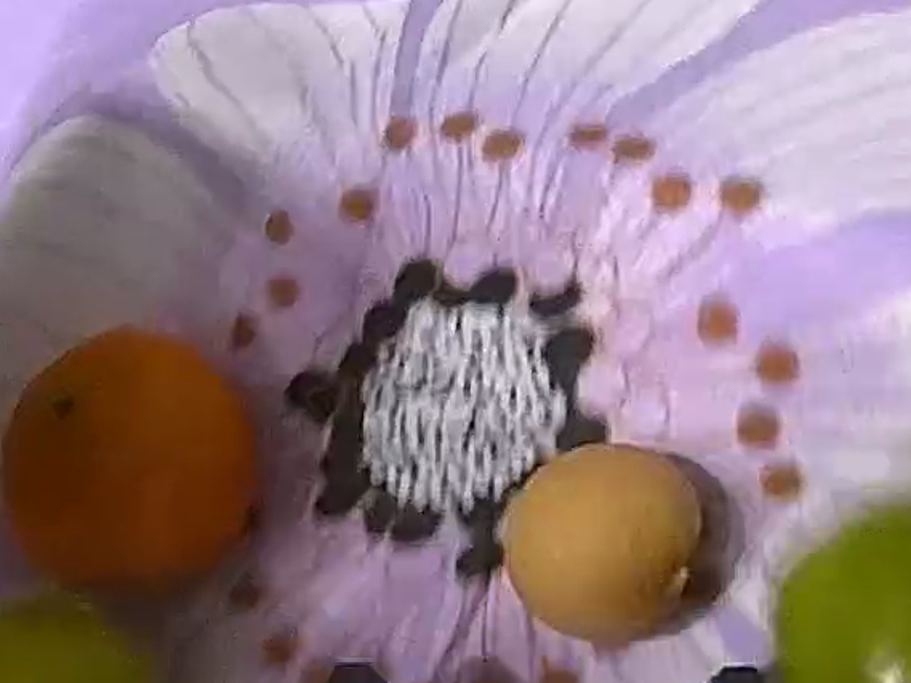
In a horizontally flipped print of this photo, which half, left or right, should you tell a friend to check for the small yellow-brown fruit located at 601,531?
Left.
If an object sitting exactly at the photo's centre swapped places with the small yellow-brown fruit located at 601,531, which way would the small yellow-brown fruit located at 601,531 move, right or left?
Left.
